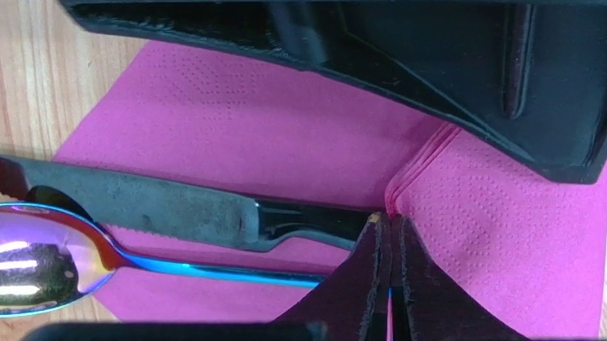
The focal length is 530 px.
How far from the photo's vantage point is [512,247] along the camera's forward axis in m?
0.158

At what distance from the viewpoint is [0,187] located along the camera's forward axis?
20.0 cm

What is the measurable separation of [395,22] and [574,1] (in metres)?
0.038

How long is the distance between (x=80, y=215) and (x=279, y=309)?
7.4 cm

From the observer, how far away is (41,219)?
18.6cm

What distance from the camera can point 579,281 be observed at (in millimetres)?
156

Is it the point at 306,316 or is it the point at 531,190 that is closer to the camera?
the point at 306,316

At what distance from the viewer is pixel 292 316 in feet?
0.275

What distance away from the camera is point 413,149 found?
162mm

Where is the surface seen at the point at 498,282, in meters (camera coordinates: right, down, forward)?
(0.062, 0.036, 0.162)

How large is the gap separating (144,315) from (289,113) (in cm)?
9.1

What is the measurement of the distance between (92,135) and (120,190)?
2.1 cm

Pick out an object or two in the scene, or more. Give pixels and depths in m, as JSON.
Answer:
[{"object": "napkin", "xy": [502, 222], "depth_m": 0.157}, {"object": "knife", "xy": [148, 204], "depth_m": 0.187}]

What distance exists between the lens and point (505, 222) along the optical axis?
15.7 cm

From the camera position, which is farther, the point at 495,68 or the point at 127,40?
the point at 127,40

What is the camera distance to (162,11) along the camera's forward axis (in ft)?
0.321

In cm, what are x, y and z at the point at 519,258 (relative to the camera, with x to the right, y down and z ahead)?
(6.8, 2.8, 15.8)
